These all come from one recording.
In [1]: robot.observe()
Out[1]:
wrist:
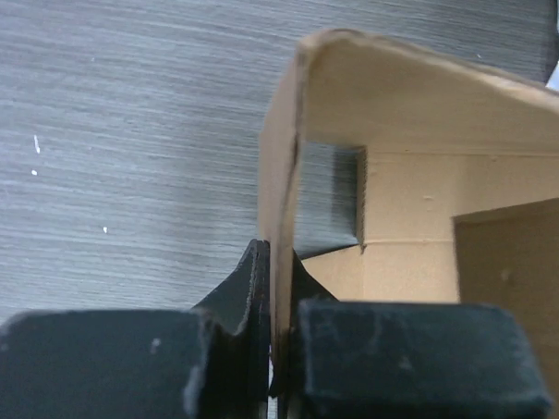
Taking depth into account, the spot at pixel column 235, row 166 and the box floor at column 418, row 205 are 12.2 cm apart.
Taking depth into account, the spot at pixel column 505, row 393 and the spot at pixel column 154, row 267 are 22.3 cm apart.
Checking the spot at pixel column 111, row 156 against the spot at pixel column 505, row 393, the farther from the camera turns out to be the spot at pixel column 111, row 156.
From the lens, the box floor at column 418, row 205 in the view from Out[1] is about 23.8 cm away.
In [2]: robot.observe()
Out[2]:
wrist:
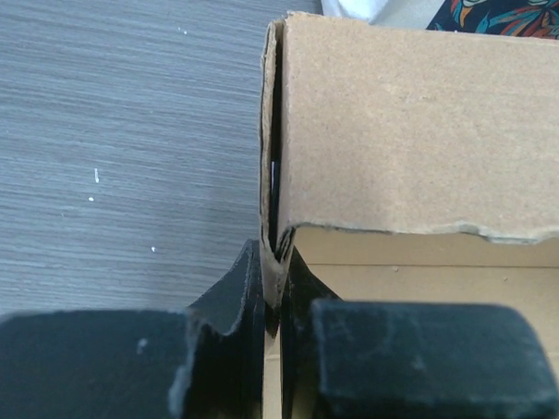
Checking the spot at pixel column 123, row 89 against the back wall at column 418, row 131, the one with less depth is the back wall at column 418, row 131.
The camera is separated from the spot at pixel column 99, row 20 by 29.4 cm.
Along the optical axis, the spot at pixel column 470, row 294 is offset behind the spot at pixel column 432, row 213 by 16.9 cm.
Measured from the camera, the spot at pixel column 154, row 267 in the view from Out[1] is 22.9 cm away.
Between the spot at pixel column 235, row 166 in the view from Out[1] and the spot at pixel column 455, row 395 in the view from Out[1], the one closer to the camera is the spot at pixel column 455, row 395 in the view from Out[1].
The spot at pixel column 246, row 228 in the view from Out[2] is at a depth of 25.6 cm.
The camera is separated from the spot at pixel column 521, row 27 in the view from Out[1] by 24.4 cm.
